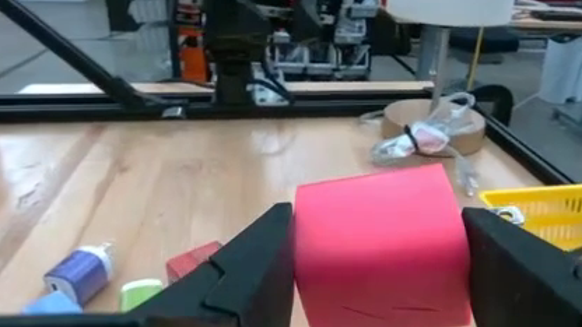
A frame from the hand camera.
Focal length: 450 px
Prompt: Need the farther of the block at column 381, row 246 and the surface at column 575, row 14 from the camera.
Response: The surface at column 575, row 14

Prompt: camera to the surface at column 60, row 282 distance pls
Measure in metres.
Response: 0.3 m

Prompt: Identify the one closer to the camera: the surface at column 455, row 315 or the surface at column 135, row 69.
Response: The surface at column 455, row 315

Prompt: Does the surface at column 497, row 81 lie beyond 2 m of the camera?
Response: Yes

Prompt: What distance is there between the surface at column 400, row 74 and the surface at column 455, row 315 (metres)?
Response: 3.4 m

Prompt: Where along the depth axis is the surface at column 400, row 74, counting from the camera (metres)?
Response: 3.4 m

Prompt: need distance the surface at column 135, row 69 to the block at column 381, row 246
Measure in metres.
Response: 3.1 m

